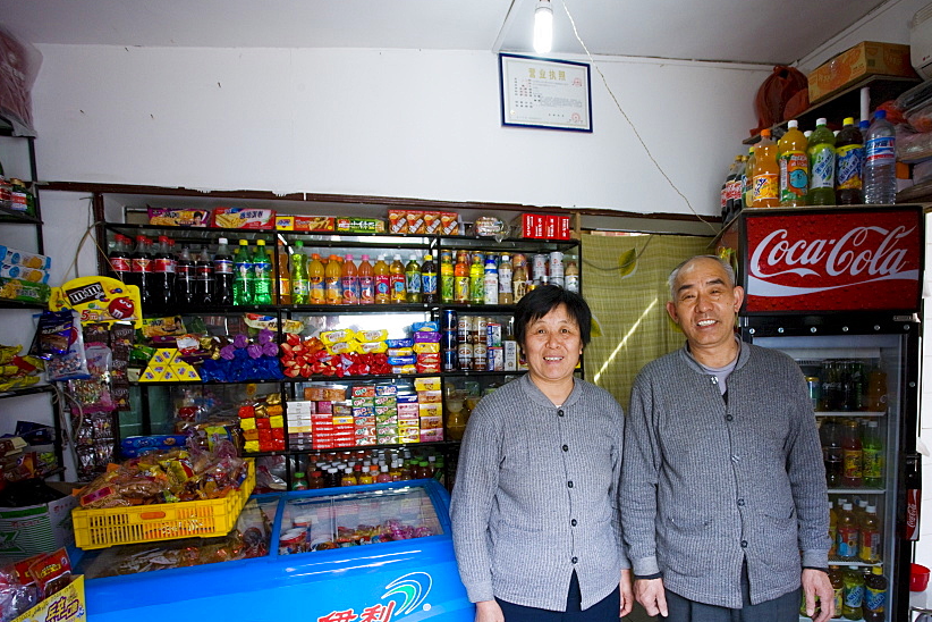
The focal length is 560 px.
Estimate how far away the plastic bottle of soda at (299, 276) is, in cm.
317.8
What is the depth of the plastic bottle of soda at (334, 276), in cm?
321.5
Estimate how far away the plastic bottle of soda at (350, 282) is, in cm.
322.9
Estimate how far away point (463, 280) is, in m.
3.363
